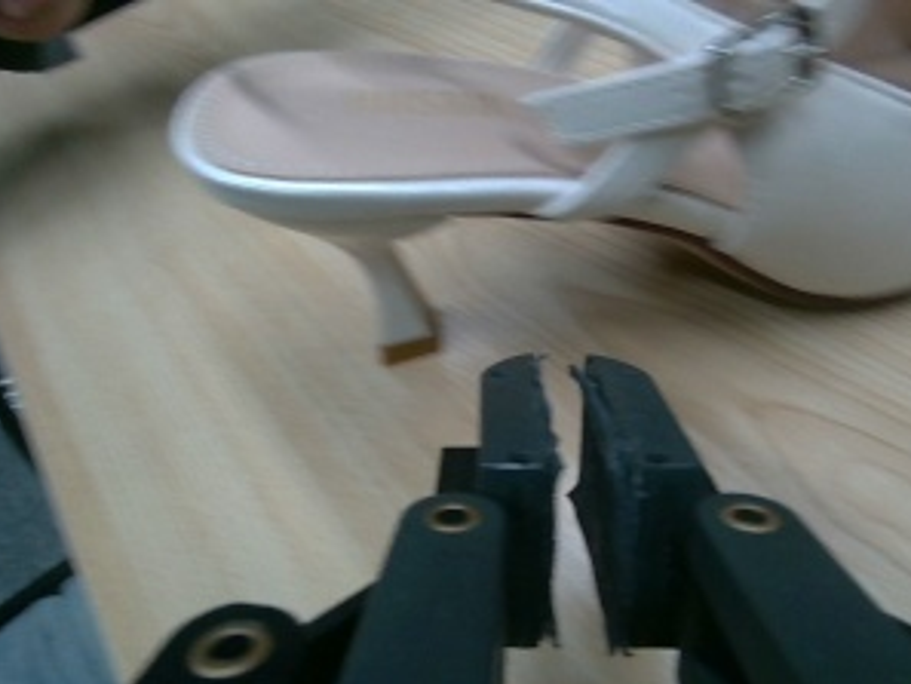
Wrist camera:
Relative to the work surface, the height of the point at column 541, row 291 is 0 inches.
